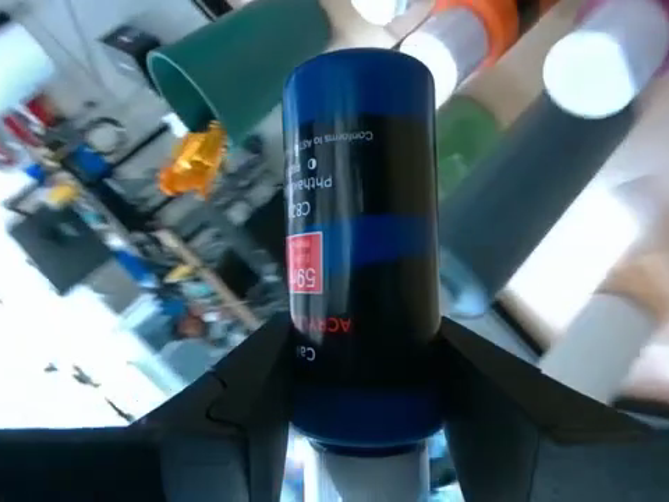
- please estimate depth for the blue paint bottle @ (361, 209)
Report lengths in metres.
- ~0.085 m
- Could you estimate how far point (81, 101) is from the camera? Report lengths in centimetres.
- ~376.3 cm
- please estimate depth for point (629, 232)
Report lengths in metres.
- ~0.285 m
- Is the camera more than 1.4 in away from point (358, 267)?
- yes
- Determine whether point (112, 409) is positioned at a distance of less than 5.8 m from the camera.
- yes
